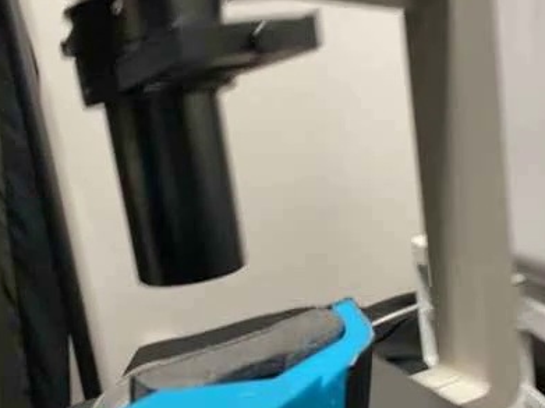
What's the camera's distance to the surface at (478, 210)?
1: 25.7 centimetres
2: 17.8 centimetres
1
What's the camera's distance to the surface at (162, 160)?
1: 10.8 centimetres
2: 21.0 centimetres
2
What's the camera's distance to the surface at (430, 56)?
1: 26.1 centimetres
2: 17.0 centimetres
1
What's the camera's distance to the surface at (353, 242)?
1: 42.5 centimetres
2: 22.1 centimetres
3: 81.5 centimetres
4: 156.6 centimetres
3
